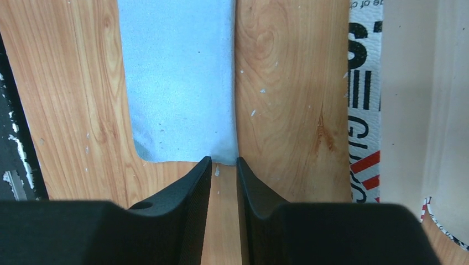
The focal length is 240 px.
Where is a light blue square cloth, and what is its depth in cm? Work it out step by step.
Location: (177, 77)
Edges: (126, 83), (234, 81)
Apparent span = sqrt((234 - 126)^2 + (83 - 81)^2) = 108 px
Actual span ≈ 6.7 cm
Distance from the camera = focal length * actual span / apparent span = 240 * 6.7 / 108 = 14.9 cm
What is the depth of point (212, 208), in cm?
16.8
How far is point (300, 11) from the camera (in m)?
0.122
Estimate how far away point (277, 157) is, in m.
0.149
